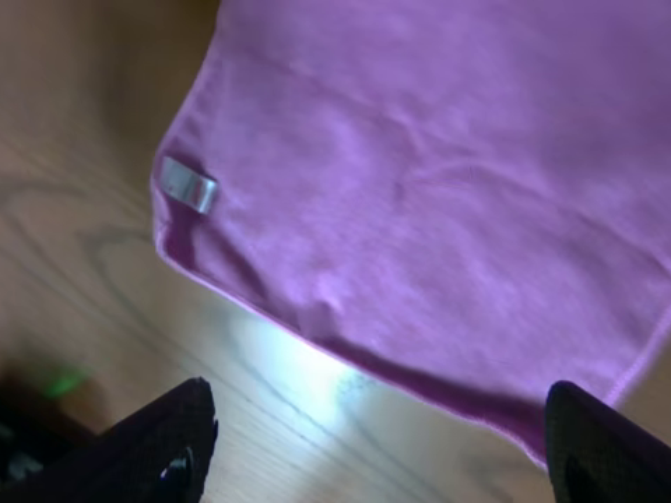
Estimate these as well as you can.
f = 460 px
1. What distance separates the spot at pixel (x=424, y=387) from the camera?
Roughly 26.5cm
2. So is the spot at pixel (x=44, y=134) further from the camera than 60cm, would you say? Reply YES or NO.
NO
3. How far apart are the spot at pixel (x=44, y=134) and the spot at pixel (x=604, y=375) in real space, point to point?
Roughly 39.1cm
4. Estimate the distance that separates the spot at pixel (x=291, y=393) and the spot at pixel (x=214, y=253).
Roughly 10.4cm
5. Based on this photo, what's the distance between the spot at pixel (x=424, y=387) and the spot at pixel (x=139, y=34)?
Roughly 27.8cm
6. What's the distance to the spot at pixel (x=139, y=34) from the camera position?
Roughly 29.0cm
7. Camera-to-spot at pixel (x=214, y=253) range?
Roughly 29.9cm
